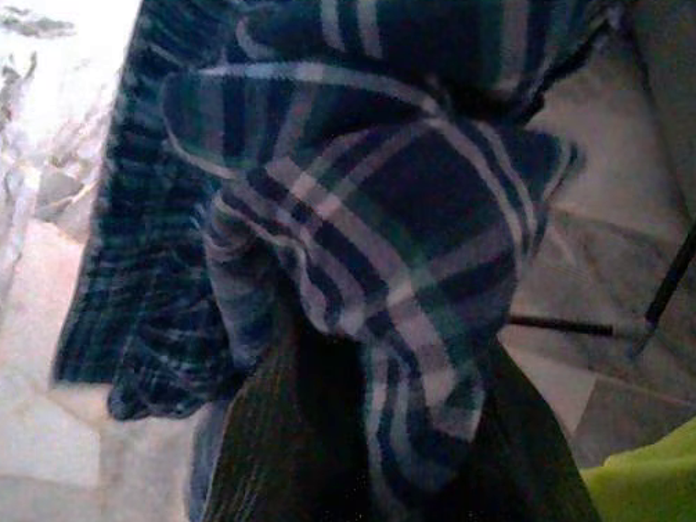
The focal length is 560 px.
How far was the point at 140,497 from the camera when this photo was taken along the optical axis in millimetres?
675

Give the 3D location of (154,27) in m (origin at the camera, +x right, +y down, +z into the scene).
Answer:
(-0.038, -0.046, 0.107)

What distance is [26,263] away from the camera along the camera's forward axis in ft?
2.718

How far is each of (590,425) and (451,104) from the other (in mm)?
802

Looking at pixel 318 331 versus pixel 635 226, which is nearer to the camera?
pixel 318 331

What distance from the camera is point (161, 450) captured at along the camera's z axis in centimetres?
70.5

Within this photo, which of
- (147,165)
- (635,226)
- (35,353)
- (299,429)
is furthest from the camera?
(635,226)

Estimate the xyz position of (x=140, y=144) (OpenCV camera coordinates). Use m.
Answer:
(-0.043, -0.024, 0.114)

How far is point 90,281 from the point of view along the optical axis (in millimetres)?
129

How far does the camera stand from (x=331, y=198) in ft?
0.200

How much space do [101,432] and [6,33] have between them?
2.907ft

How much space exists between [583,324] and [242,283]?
2.689 feet

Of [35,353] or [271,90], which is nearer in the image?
[271,90]

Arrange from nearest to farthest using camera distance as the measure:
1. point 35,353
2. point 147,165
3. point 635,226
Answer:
point 147,165 → point 35,353 → point 635,226

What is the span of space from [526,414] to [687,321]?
911mm

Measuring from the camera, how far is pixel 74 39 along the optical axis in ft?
3.661

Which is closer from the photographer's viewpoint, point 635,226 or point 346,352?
point 346,352

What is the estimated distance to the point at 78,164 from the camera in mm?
936

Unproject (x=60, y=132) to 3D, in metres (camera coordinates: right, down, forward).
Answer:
(-0.515, -0.230, 0.972)

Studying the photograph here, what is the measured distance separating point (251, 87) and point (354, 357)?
0.035 m

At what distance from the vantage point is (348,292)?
6.1cm

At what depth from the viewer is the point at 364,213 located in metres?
0.059

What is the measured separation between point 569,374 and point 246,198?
811 millimetres
